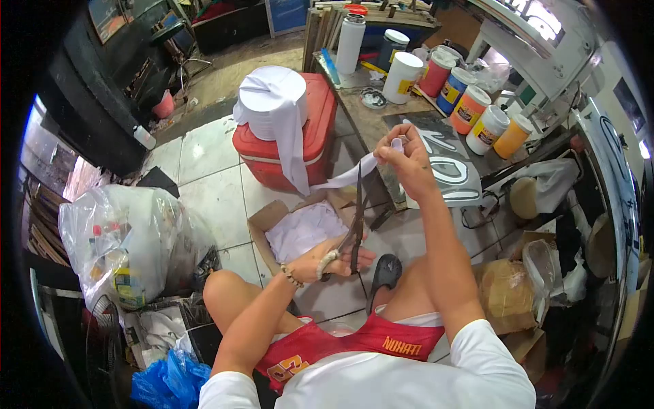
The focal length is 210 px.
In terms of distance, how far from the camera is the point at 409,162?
295 mm

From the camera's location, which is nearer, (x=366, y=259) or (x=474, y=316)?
(x=474, y=316)

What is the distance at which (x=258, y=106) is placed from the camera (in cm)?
49.9

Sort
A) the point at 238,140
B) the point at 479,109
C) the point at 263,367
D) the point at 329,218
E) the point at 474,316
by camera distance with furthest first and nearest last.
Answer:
the point at 329,218 → the point at 238,140 → the point at 479,109 → the point at 263,367 → the point at 474,316

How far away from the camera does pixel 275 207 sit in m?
0.64

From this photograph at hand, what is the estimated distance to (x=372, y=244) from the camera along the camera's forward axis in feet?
2.81

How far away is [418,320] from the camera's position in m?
0.40

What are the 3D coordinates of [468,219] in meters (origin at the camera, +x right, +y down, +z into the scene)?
(0.640, 0.072, 0.890)

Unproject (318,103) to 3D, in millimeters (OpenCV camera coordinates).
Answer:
(-72, -369, 697)

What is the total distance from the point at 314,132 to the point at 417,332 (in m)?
0.65

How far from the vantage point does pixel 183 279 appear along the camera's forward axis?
1.915ft

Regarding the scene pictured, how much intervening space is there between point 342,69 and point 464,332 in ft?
2.73

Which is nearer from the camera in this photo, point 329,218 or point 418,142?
point 418,142

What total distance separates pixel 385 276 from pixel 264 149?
620 mm

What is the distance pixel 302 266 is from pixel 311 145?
1.334 ft

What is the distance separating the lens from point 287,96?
0.50 meters

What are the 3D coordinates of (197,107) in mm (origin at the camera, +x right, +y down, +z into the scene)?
(-990, -685, 1111)

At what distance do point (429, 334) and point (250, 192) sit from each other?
89.4 centimetres

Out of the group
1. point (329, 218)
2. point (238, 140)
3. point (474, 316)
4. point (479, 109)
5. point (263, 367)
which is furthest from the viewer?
point (329, 218)

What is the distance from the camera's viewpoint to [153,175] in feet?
2.84

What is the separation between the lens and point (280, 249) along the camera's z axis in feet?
2.32

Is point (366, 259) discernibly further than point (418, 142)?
Yes

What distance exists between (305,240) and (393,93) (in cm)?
58.0
